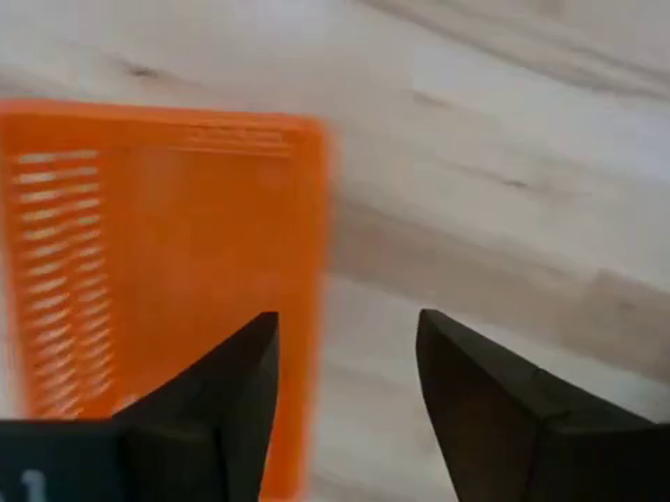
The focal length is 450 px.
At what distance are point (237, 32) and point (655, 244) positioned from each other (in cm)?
20.6

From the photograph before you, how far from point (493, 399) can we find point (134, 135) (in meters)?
0.175

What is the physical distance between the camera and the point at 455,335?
0.091 metres

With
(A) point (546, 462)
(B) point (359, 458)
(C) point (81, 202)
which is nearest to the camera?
(A) point (546, 462)

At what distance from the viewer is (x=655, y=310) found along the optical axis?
0.724ft

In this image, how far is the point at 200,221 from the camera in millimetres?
202

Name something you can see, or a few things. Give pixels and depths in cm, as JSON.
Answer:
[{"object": "loose orange basket", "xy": [157, 239], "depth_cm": 20.3}]

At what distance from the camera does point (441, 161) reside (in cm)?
20.0

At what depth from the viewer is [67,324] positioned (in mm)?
189

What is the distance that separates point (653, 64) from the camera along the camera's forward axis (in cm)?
19.3

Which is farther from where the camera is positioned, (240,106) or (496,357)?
(240,106)

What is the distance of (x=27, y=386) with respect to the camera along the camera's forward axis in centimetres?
17.1

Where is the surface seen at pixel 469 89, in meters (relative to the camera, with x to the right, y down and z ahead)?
(0.056, -0.068, 0.193)

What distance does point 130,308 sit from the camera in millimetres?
210

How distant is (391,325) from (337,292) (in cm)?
3.1

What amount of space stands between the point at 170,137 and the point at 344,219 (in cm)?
8.3

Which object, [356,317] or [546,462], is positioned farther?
[356,317]

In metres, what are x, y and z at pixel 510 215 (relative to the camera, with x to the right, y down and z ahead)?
(0.078, -0.016, 0.207)
